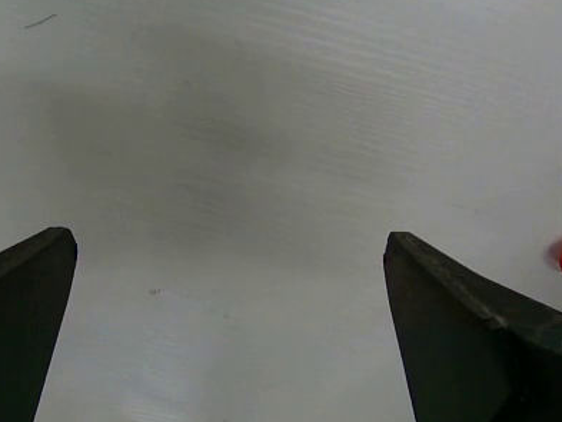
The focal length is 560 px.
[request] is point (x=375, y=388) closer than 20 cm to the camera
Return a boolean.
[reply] false
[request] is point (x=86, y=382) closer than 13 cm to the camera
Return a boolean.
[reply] false
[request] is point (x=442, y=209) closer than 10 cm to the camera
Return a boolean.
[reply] false
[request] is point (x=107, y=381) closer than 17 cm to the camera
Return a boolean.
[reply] false
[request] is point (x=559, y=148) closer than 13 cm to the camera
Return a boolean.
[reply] false
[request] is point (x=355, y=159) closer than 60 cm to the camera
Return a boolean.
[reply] true
